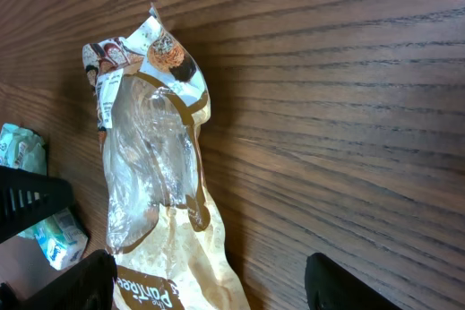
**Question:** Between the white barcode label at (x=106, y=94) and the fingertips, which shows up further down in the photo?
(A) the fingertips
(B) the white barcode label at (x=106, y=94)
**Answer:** (A)

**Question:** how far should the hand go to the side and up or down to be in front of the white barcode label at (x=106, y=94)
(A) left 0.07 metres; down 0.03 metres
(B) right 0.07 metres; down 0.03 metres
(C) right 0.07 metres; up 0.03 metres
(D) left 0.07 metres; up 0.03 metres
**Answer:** (D)

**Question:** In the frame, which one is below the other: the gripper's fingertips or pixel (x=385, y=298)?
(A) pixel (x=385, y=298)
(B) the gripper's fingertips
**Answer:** (A)

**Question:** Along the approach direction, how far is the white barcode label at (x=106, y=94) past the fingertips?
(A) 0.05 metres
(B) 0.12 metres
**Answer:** (B)

